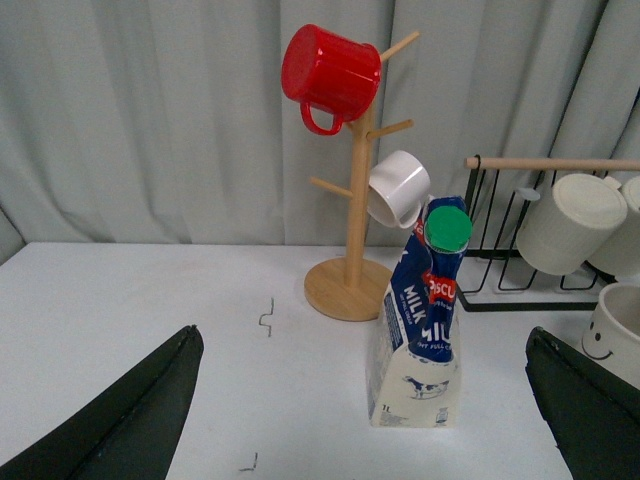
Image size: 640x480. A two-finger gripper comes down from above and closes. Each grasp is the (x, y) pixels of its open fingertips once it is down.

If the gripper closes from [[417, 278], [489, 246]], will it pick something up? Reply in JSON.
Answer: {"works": true}

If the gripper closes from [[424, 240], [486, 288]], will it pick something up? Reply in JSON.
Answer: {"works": false, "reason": "finger_hits_object"}

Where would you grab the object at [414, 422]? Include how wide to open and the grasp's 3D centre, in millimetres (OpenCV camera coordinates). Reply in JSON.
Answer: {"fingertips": [[397, 255], [482, 233]], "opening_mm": 77, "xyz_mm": [88, -2, 288]}

